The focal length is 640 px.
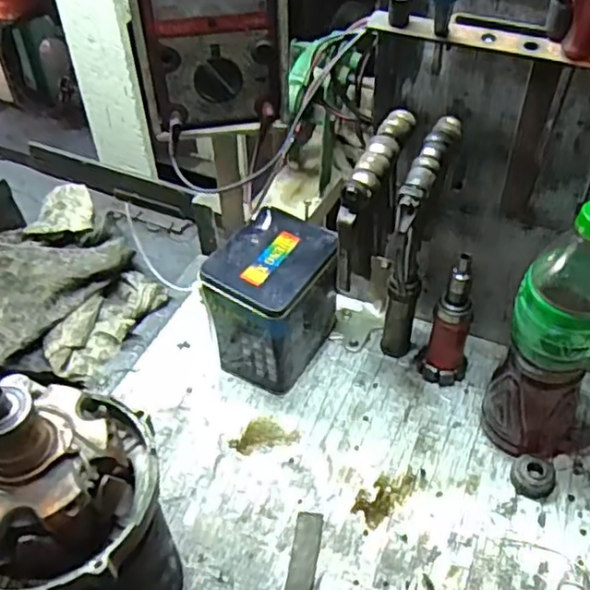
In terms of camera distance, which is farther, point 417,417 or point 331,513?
point 417,417

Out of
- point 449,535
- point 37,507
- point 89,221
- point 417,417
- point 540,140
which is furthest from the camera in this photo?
point 89,221

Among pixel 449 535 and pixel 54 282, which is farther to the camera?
pixel 54 282

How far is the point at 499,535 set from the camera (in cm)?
55.4

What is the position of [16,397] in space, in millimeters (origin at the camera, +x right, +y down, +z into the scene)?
(-155, 57, 359)

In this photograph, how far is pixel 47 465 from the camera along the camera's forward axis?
37.4 cm

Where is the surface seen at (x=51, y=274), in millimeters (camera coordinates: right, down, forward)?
(-274, -23, 727)

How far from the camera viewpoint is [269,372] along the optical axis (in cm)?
64.8

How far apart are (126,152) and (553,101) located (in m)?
0.728

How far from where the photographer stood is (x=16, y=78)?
8.407 feet

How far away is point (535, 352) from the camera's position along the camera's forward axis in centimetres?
51.6

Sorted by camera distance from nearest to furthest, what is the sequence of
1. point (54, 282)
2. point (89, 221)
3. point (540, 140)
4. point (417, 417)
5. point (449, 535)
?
1. point (540, 140)
2. point (449, 535)
3. point (417, 417)
4. point (54, 282)
5. point (89, 221)

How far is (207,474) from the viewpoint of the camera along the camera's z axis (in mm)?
608

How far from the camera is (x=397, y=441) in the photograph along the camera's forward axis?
2.049 ft

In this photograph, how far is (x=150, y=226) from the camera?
0.907 m

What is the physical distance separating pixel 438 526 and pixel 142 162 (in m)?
0.721

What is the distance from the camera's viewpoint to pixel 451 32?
0.459 m

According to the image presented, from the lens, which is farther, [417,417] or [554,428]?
[417,417]

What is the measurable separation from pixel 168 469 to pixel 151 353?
0.151 m

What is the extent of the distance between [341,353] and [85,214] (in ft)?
1.239

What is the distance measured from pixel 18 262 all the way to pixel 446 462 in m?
0.515

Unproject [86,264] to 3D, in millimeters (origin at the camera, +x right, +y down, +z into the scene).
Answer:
(-246, -36, 759)

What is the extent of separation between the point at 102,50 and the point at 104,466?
733 millimetres
